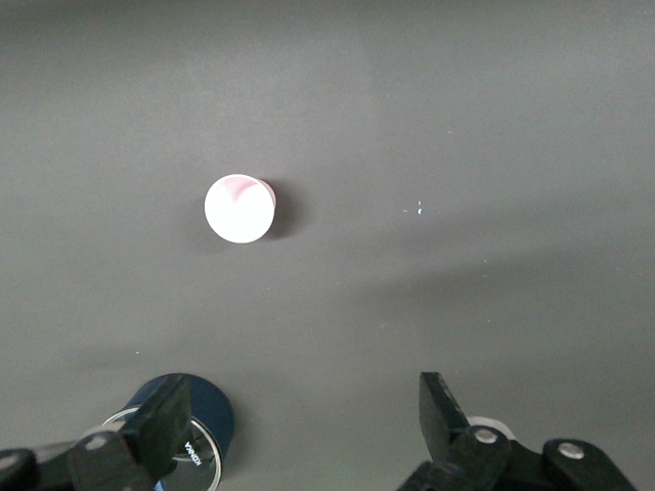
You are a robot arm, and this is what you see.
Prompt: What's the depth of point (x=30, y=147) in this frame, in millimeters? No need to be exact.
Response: 509 mm.

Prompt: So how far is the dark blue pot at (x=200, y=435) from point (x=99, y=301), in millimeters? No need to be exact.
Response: 235 mm.

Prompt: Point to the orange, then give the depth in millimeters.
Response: No orange in view, so I can't say.

